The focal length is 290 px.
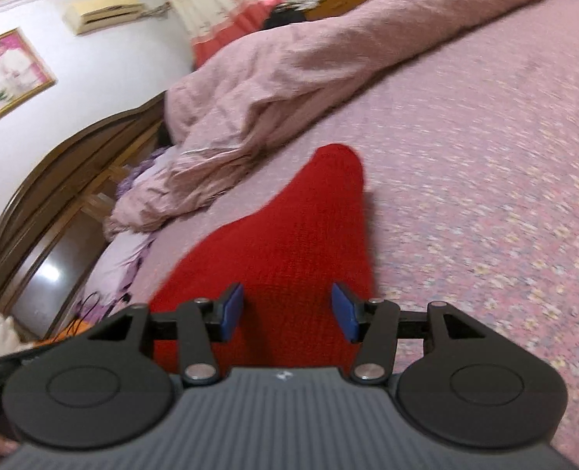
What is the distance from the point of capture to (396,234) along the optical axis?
25.2 centimetres

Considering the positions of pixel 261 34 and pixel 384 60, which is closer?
pixel 384 60

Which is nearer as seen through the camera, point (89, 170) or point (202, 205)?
point (202, 205)

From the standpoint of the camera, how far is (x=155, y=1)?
6.430 feet

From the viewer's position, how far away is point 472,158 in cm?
23.9

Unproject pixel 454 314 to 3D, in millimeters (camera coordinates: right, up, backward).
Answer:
(52, -26, -79)

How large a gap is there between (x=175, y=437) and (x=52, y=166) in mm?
1633

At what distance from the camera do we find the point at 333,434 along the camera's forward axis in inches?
1.61

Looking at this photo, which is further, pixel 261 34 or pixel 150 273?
pixel 261 34

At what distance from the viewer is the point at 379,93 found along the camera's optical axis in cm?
49.1

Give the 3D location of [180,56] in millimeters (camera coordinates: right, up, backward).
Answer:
(-1025, 1664, -2195)

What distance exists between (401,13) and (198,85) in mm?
947

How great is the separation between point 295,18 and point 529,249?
2318 mm

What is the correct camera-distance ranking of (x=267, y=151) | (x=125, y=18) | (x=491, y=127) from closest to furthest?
1. (x=491, y=127)
2. (x=267, y=151)
3. (x=125, y=18)

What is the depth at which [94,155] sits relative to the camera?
51.98 inches

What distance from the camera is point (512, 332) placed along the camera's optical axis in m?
0.129

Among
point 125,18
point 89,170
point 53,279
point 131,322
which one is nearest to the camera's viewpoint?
point 131,322

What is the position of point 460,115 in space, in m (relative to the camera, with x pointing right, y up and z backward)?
(0.217, 0.147, -0.294)

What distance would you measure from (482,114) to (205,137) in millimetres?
638

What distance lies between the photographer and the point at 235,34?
207.0cm

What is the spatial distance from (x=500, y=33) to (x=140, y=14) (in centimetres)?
291.9

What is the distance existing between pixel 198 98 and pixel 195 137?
0.508m

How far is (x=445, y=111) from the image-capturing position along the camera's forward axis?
1.052 ft
